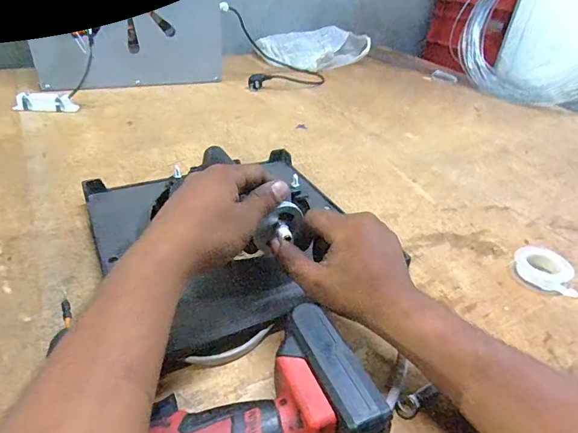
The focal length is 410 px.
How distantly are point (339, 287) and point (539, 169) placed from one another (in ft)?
2.032

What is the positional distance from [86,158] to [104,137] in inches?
3.27

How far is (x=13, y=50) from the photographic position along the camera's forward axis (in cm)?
99.5

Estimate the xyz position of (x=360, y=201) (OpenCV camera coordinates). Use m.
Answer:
(0.107, -0.023, 0.612)

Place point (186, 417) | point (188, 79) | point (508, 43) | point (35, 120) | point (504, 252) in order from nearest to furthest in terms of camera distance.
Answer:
point (186, 417), point (504, 252), point (35, 120), point (188, 79), point (508, 43)

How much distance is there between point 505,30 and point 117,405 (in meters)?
1.448

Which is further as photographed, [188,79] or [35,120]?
[188,79]

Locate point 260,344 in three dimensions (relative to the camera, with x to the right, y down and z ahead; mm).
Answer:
(-26, 117, 375)

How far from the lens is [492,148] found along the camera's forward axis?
0.813 meters

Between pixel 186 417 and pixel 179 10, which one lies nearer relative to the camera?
pixel 186 417

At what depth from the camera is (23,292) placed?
40.9 centimetres

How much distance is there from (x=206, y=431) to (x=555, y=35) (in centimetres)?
133.7

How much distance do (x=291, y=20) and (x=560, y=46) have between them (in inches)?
32.58

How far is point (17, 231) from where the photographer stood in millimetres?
486

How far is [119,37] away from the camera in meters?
0.893

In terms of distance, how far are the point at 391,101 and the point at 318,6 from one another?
637mm

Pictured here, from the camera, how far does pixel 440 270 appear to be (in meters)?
0.488

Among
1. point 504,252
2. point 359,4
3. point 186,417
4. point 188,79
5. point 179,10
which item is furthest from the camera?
point 359,4

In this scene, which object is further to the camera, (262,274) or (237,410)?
(262,274)

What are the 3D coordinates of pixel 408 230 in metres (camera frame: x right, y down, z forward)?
(0.161, 0.018, 0.555)

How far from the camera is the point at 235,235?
303mm

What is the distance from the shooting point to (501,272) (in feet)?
1.602

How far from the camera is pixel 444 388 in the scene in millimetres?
306
